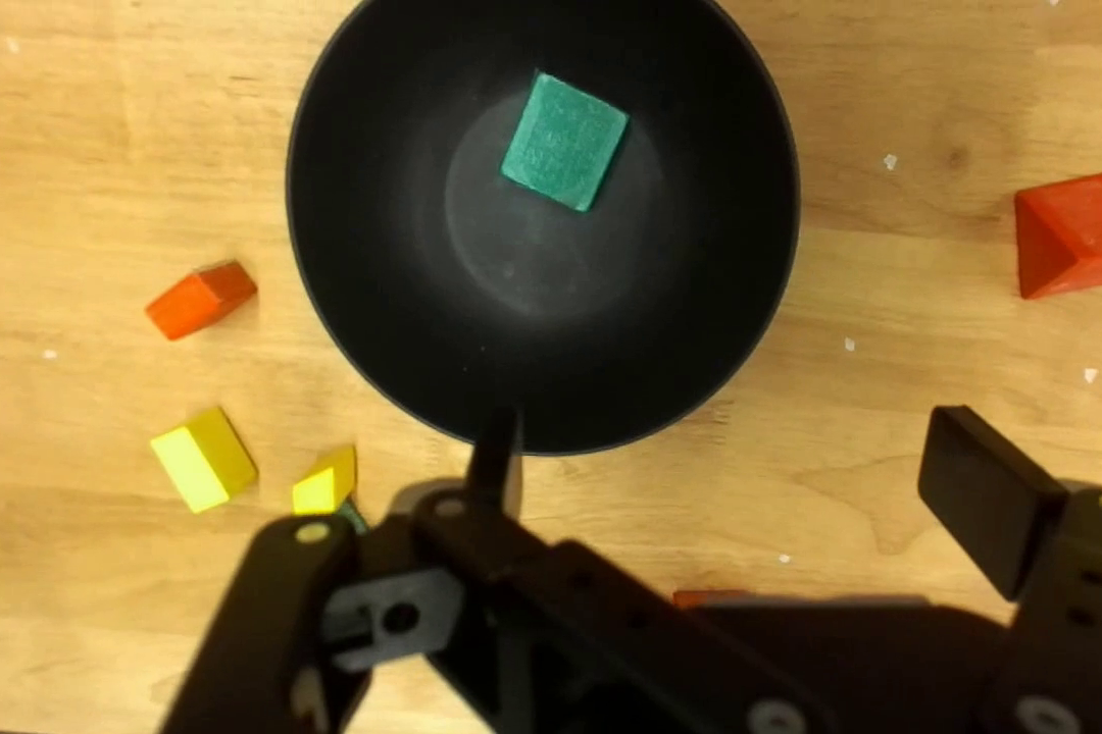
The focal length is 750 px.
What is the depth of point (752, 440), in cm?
33.9
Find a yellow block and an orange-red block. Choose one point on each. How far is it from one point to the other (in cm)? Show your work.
Yellow block: pixel (205, 459), depth ≈ 31.9 cm
Orange-red block: pixel (201, 300), depth ≈ 29.3 cm
Gap across the image ≈ 6.6 cm
Depth gap = 31.9 - 29.3 = 2.6 cm
Straight-line distance = √(gap across the image² + depth gap²) = √(6.6² + 2.6²) = 7.1 cm
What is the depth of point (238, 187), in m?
0.31
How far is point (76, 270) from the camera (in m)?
0.33
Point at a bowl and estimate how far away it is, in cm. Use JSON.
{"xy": [542, 274], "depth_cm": 31.5}
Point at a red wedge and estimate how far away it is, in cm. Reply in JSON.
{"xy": [1091, 229], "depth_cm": 27.9}
